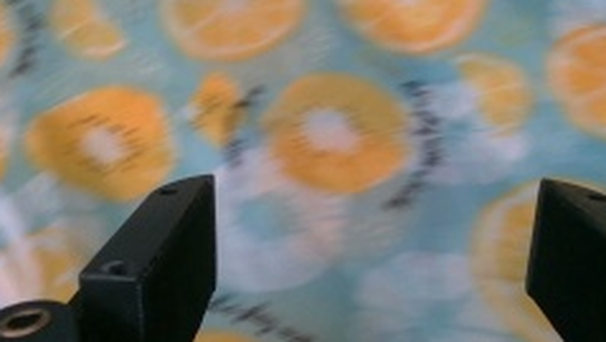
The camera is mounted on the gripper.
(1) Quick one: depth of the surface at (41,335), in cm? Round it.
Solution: 6 cm
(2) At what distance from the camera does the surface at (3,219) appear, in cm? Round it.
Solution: 17 cm
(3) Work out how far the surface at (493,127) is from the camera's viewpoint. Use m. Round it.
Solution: 0.17 m
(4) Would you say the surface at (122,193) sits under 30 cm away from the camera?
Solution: yes
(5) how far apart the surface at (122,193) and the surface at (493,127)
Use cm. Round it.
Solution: 11 cm
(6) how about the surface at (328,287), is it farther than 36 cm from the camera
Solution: no
